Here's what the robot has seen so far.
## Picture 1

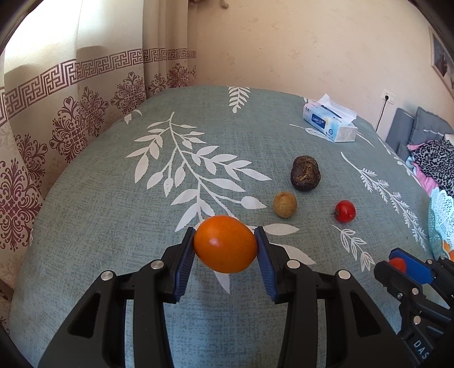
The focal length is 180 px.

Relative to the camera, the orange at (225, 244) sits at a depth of 0.10 metres.
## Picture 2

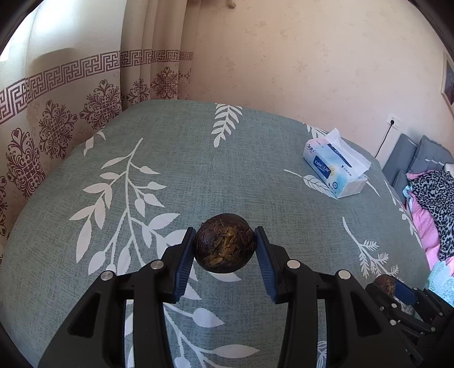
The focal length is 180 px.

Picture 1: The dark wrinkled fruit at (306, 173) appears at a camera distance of 0.20 metres.
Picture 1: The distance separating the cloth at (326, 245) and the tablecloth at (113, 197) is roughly 0.25 metres.
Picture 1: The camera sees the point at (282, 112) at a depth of 0.41 metres.
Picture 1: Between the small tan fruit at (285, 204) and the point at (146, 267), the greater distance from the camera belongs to the small tan fruit at (285, 204).
